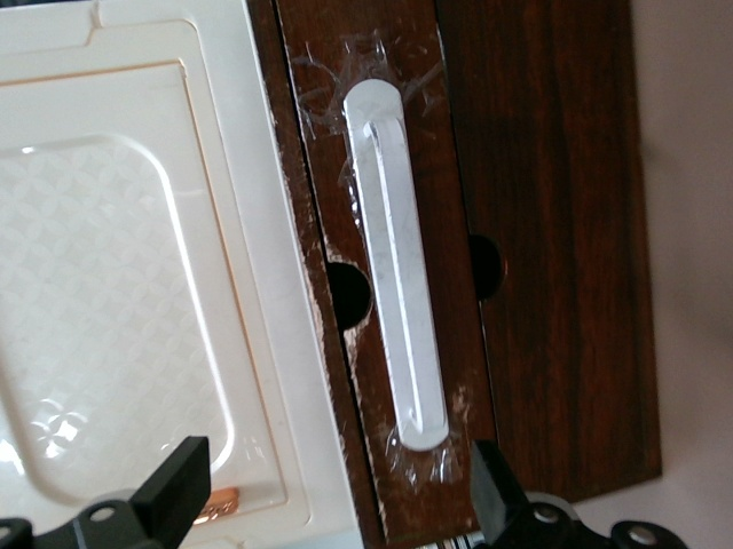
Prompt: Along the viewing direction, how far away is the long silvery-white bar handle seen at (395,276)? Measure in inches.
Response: 9.5 inches

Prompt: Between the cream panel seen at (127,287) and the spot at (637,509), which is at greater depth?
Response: The spot at (637,509)

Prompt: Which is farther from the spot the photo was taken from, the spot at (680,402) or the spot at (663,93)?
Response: The spot at (680,402)

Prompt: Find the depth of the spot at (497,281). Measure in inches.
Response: 10.4 inches

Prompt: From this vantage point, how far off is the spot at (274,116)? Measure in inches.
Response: 9.2 inches

